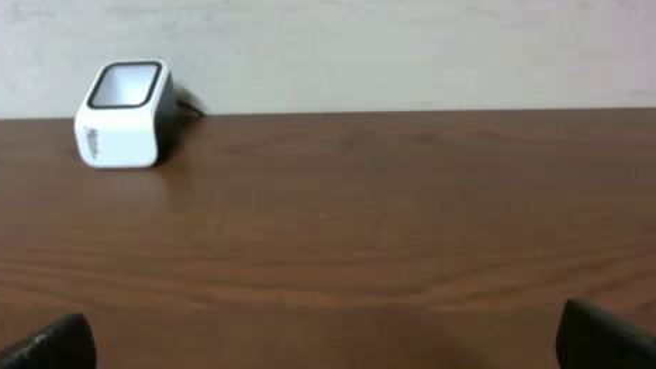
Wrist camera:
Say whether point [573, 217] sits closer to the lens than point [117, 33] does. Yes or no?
Yes
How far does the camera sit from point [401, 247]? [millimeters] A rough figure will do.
370 mm
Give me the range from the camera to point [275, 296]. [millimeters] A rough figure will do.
328 mm
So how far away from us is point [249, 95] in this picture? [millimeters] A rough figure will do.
598 mm
